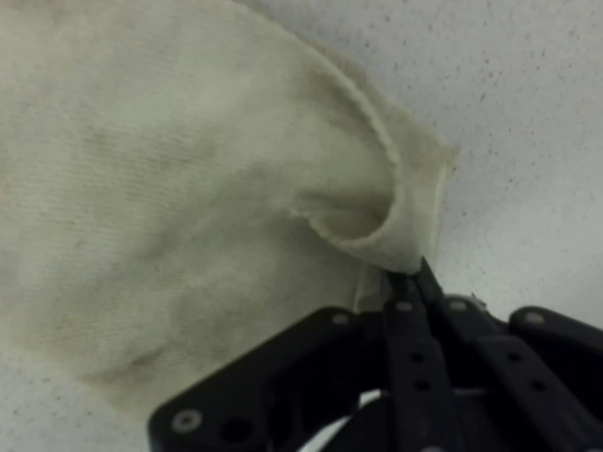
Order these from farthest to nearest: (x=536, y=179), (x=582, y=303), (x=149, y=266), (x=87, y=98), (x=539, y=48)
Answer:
(x=582, y=303)
(x=536, y=179)
(x=539, y=48)
(x=149, y=266)
(x=87, y=98)

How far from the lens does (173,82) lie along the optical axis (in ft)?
0.477

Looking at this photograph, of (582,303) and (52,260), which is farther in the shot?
(582,303)

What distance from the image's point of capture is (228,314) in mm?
190

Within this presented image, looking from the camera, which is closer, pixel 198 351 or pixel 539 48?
pixel 198 351

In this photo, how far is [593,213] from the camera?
34.0 centimetres

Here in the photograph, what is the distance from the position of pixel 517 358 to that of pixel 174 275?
0.124 metres

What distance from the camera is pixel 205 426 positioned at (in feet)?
0.281

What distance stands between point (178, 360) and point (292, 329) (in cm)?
9.0

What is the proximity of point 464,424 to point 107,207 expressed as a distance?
12.2cm

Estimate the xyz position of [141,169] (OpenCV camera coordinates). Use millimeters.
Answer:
(-52, -18, 151)

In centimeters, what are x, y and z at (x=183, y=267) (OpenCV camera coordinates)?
(-4.5, 1.6, 17.7)

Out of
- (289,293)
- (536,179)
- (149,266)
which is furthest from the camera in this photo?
(536,179)

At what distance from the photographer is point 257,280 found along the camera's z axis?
0.191 metres

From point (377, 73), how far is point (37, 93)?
119 mm

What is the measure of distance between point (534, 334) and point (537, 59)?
16.7 centimetres

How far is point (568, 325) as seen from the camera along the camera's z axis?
11.4 centimetres

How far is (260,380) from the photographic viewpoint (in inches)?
3.83

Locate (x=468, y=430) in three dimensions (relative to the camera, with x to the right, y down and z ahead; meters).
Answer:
(0.031, 0.038, 0.084)

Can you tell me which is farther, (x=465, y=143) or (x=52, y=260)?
(x=465, y=143)

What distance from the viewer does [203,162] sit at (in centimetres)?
16.0

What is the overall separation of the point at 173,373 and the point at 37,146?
10.1 cm

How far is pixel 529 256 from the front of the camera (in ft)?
1.070
